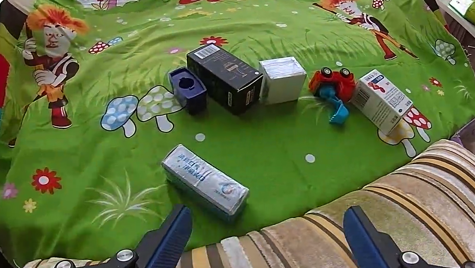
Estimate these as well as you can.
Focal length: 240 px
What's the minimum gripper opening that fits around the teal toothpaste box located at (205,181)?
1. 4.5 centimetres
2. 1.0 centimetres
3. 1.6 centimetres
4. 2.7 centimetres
4
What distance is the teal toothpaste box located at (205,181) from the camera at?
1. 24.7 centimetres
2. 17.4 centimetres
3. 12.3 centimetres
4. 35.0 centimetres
2
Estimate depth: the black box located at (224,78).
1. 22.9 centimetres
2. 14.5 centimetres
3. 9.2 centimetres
1
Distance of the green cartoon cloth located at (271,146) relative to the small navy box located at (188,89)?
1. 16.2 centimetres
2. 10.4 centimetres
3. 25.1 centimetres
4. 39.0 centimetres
2
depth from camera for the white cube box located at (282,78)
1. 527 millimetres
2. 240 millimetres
2
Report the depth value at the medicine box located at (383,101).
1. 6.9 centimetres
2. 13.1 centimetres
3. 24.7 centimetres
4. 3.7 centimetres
3
